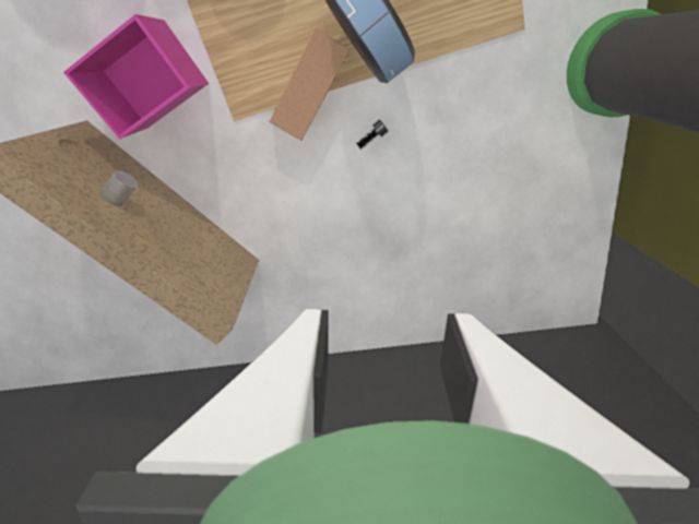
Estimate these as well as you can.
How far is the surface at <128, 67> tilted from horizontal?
About 0°.
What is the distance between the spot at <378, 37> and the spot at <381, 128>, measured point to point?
About 103 mm.
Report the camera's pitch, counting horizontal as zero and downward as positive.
About 64°.
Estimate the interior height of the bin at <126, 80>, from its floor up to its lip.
About 59 mm.
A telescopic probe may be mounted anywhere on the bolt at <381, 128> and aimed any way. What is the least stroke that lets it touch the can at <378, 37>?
About 41 mm.
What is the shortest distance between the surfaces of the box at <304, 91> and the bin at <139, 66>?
About 64 mm.
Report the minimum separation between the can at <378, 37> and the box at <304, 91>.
About 5 mm.
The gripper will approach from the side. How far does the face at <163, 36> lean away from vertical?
About 0°.
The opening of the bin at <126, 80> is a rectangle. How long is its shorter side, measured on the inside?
About 56 mm.
